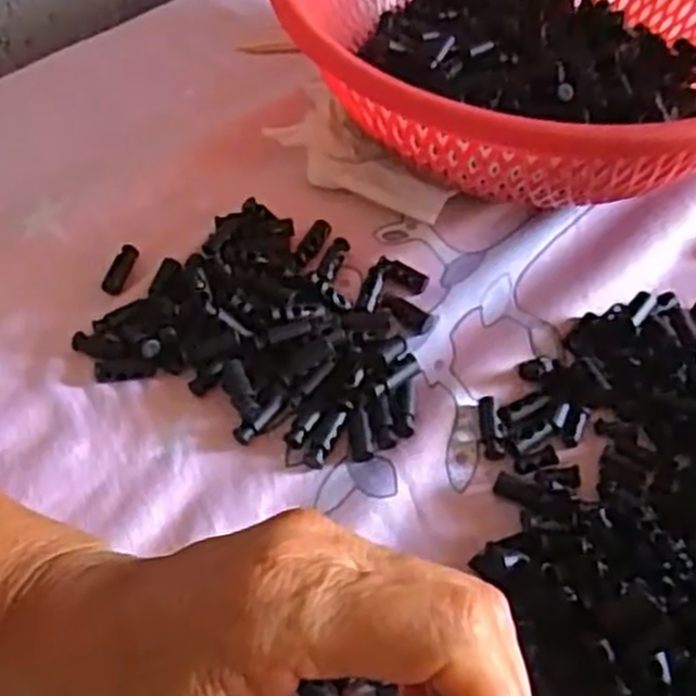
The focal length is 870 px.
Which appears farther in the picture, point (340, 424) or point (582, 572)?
point (340, 424)

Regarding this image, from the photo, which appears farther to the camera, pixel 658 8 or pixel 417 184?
pixel 658 8

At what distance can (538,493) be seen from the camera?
1.094 feet

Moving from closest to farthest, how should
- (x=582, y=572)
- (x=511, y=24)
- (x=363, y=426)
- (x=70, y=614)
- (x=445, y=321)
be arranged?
(x=70, y=614) < (x=582, y=572) < (x=363, y=426) < (x=445, y=321) < (x=511, y=24)

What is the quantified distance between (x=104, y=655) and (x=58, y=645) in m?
0.015

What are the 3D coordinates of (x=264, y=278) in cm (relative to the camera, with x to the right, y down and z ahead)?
(-3.7, -3.1, 38.2)

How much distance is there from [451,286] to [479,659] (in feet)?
0.734

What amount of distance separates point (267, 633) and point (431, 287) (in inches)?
8.87

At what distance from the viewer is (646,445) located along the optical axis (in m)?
0.345

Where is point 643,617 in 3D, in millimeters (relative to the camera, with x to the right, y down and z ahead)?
(95, 86, 289)

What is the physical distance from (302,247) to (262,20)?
0.629ft

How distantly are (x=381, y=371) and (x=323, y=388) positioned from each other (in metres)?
0.025

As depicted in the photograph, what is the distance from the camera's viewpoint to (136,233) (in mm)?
413

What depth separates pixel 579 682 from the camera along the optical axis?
290 millimetres

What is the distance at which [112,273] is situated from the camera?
1.314 ft

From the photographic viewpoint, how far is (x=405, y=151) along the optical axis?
37.7cm

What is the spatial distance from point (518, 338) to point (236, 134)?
0.184 m

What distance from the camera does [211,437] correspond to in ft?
1.165

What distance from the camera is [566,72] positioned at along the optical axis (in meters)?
0.402

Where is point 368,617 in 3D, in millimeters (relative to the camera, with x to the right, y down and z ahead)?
(4, 59, 196)

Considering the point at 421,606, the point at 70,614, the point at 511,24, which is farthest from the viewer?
the point at 511,24

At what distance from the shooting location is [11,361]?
37.6 cm

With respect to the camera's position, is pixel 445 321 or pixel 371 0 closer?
pixel 445 321
